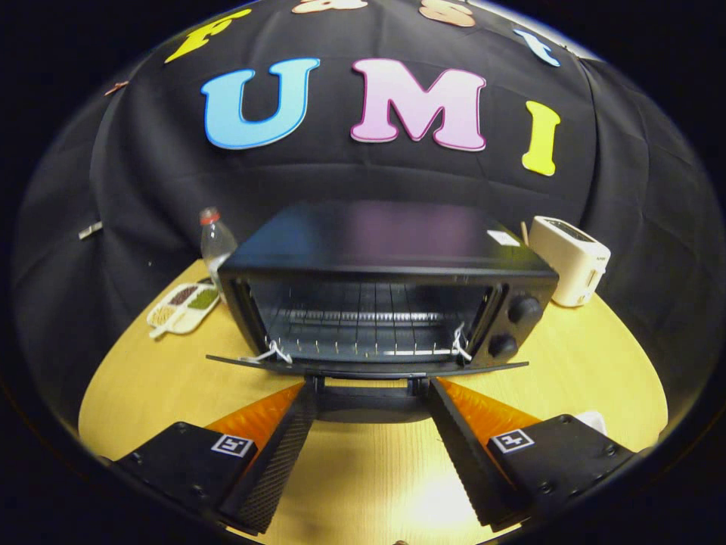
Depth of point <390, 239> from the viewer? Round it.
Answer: Approximately 0.25 m
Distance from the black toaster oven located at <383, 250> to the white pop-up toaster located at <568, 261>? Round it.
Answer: Approximately 0.44 m
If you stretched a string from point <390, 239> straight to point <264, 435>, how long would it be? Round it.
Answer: Approximately 0.22 m
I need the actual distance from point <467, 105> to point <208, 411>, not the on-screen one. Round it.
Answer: Approximately 0.90 m
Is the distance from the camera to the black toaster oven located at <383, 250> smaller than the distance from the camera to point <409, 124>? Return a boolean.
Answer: True
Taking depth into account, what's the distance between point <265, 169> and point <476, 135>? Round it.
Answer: Approximately 0.56 m
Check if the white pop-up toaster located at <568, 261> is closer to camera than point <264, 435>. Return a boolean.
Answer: False
